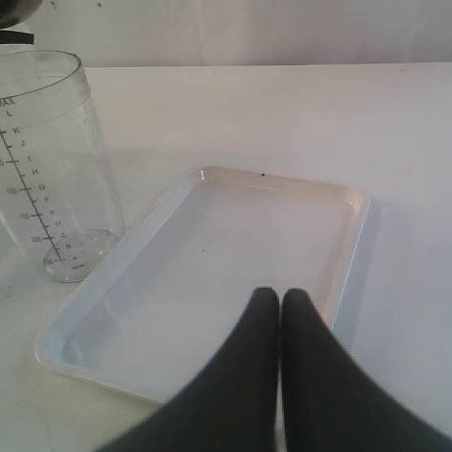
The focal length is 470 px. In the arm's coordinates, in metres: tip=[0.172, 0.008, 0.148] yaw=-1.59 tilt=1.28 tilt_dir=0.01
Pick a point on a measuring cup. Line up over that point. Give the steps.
Measuring cup: pixel (44, 162)
Going straight down, the gripper lands: below the image
Gap right in the image ≈ -0.138 m
Gap up in the image ≈ 0.167 m
Image right, in the arm's axes = (cos(yaw), sin(yaw)) = (cos(-1.59), sin(-1.59)) = (-0.019, -1.000)
Image up, in the arm's axes = (-sin(yaw), cos(yaw)) = (1.000, -0.019)
Move = gap right × image right + gap up × image up = -0.138 × (-0.019, -1.000) + 0.167 × (1.000, -0.019) = (0.170, 0.135) m
New position = tip + move = (0.172, 0.008) + (0.170, 0.135) = (0.342, 0.143) m
Distance to move = √(0.170² + 0.135²) = 0.217 m
Lined up to begin with (within 0.02 m)? 0.217 ≥ 0.02, so no
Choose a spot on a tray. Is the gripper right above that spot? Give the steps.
Tray: pixel (226, 240)
Going straight down, the gripper lands: below the image
Gap right in the image ≈ -0.047 m
Gap up in the image ≈ 0.203 m
Image right, in the arm's axes = (cos(yaw), sin(yaw)) = (cos(-1.59), sin(-1.59)) = (-0.019, -1.000)
Image up, in the arm's axes = (-sin(yaw), cos(yaw)) = (1.000, -0.019)
Move = gap right × image right + gap up × image up = -0.047 × (-0.019, -1.000) + 0.203 × (1.000, -0.019) = (0.204, 0.043) m
New position = tip + move = (0.172, 0.008) + (0.204, 0.043) = (0.376, 0.051) m
Distance to move = √(0.204² + 0.043²) = 0.208 m
Lined up (within 0.02 m)? 0.208 ≥ 0.02, so no
